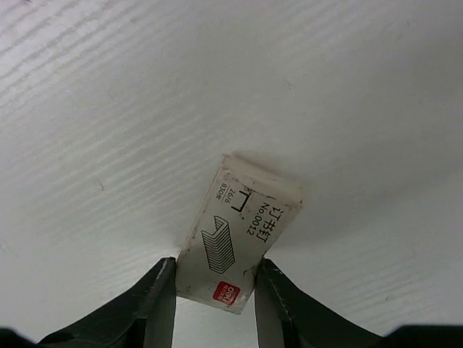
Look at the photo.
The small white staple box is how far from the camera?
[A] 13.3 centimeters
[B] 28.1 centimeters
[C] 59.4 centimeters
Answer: [A]
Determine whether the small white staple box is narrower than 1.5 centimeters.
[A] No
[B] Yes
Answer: [A]
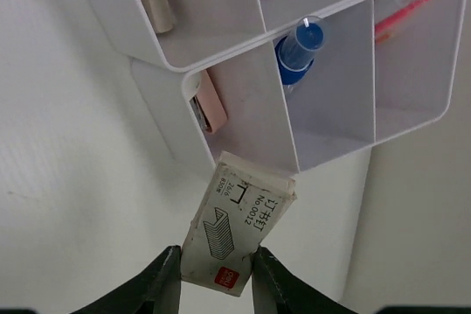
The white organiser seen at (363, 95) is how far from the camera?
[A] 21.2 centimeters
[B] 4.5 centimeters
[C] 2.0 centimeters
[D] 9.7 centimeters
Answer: [A]
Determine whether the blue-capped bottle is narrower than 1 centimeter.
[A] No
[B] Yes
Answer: [A]
